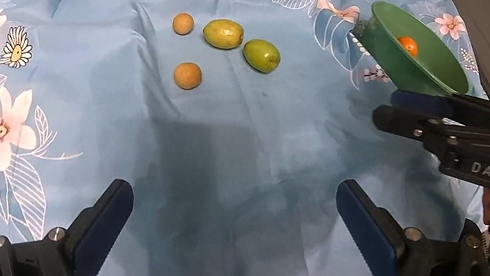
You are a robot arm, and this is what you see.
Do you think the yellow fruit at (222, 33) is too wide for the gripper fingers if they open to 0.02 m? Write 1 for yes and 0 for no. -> 1
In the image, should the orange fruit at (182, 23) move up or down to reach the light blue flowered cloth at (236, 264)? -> down
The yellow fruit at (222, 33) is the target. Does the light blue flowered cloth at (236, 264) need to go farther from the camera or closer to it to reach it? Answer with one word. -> farther
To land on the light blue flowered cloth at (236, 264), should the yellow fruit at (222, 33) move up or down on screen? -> down
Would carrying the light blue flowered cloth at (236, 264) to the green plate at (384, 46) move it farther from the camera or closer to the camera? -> farther
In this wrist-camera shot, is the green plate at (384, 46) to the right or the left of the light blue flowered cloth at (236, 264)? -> right
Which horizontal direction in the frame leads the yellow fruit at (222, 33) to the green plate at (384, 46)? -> right
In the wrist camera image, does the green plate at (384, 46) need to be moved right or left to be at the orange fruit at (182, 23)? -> left
